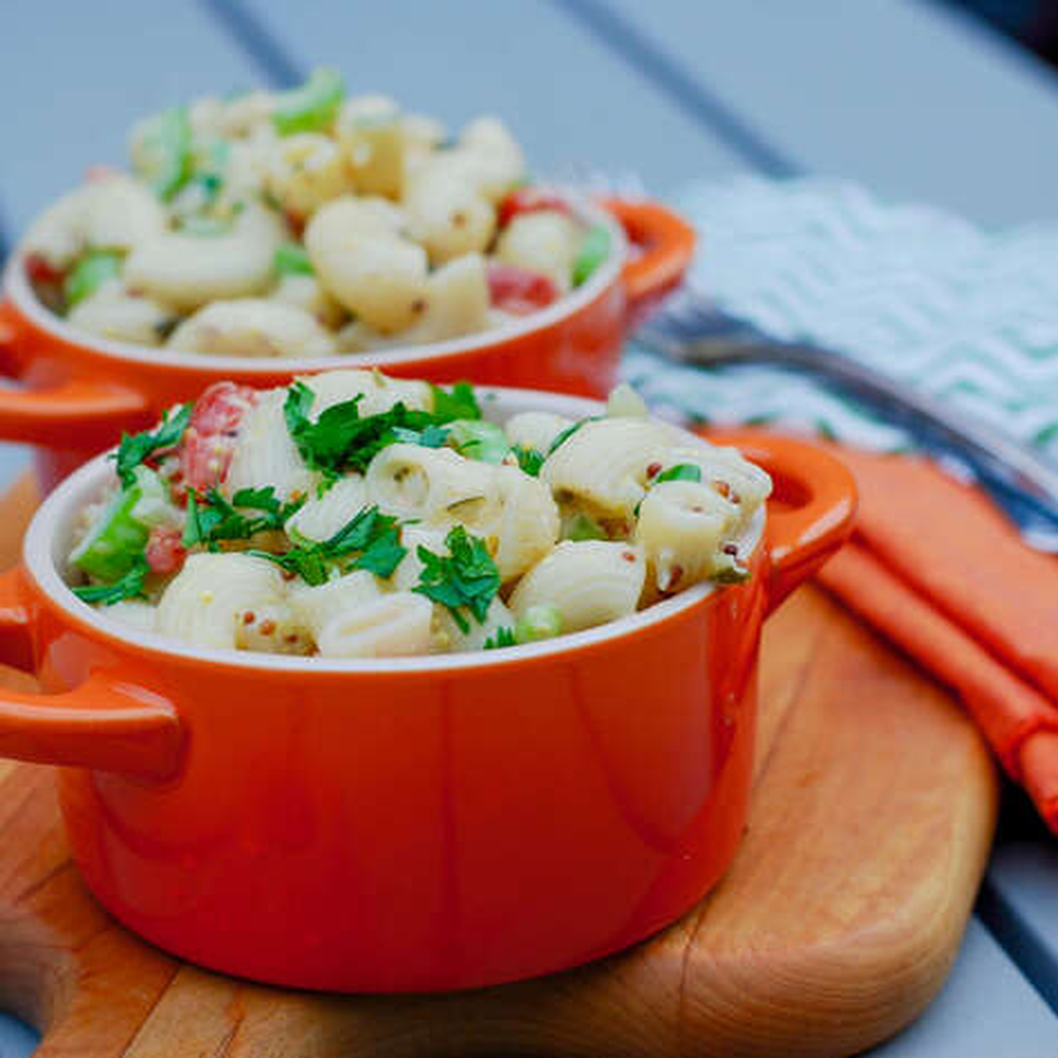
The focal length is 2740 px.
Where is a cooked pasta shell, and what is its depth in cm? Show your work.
Location: (584, 582)
Endpoints: (511, 598), (645, 571)
Size in the image = √((645 − 511)² + (598 − 571)²) = 137 px
Real size ≈ 1.8 cm
Depth = focal length × real size / size in the image = 2740 × 1.8 / 137 = 36.0 cm
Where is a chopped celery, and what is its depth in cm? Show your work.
Location: (117, 533)
Endpoints: (95, 575), (148, 470)
Size in the image = √((148 − 95)² + (575 − 470)²) = 118 px
Real size ≈ 1.7 cm
Depth = focal length × real size / size in the image = 2740 × 1.7 / 118 = 39.5 cm
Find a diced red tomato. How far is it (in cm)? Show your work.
Location: (213, 435)
Endpoints: (182, 490), (233, 383)
Size in the image = √((233 − 182)² + (490 − 383)²) = 119 px
Real size ≈ 1.7 cm
Depth = focal length × real size / size in the image = 2740 × 1.7 / 119 = 39.1 cm
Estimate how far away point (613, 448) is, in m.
0.381
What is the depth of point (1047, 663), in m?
0.443
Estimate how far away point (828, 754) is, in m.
0.438
